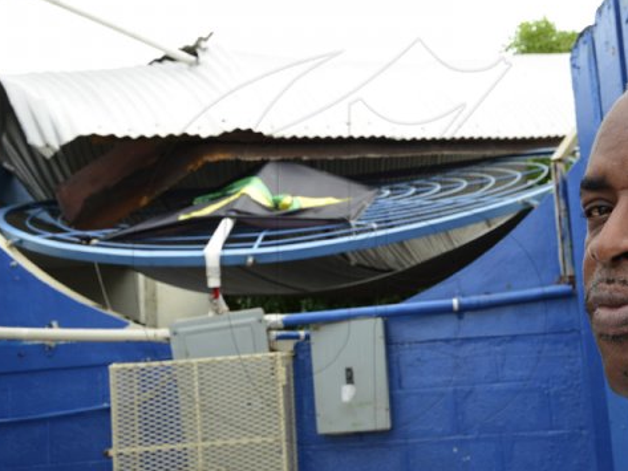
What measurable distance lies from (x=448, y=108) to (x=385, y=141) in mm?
1380

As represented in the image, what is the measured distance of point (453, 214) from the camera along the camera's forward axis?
721cm

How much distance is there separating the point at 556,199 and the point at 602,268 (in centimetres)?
490

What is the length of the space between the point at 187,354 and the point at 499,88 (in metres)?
5.64

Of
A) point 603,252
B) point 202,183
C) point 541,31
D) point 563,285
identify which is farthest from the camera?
point 541,31

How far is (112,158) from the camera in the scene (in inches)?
338

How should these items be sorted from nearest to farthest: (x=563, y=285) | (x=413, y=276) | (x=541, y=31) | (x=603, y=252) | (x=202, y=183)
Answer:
(x=603, y=252) → (x=563, y=285) → (x=413, y=276) → (x=202, y=183) → (x=541, y=31)

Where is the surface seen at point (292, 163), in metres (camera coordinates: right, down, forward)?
(-0.19, -0.64, 8.50)

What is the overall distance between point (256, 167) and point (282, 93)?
858 mm

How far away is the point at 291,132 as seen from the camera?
867 cm

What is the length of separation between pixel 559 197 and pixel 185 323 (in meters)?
2.52

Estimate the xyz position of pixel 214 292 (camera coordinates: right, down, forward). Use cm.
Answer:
(-67, 39, 648)

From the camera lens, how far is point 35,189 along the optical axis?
31.3 ft

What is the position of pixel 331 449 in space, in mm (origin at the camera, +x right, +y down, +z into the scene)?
(113, 1394, 6200)

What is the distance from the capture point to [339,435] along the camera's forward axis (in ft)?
20.3

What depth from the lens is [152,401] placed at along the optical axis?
6.04 m

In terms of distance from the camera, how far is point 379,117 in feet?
30.4

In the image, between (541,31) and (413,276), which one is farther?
(541,31)

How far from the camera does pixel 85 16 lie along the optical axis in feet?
29.9

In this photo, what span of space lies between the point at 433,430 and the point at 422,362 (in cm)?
44

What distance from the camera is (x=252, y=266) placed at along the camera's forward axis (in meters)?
7.42

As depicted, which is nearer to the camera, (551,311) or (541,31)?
(551,311)

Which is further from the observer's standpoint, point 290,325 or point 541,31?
point 541,31
